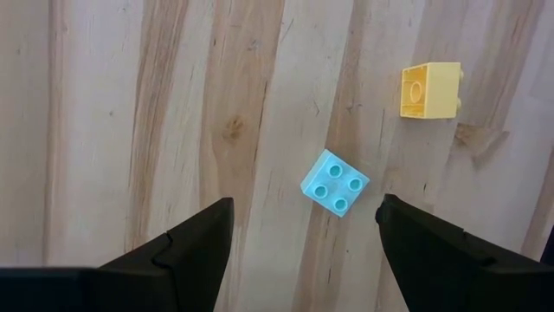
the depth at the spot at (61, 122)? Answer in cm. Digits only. 18.5
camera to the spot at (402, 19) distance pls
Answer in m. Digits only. 0.181
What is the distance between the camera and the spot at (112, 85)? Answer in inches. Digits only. 7.2
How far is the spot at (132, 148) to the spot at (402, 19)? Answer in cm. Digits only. 19.9
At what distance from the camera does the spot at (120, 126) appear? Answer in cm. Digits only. 18.7
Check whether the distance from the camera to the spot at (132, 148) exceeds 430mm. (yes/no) no
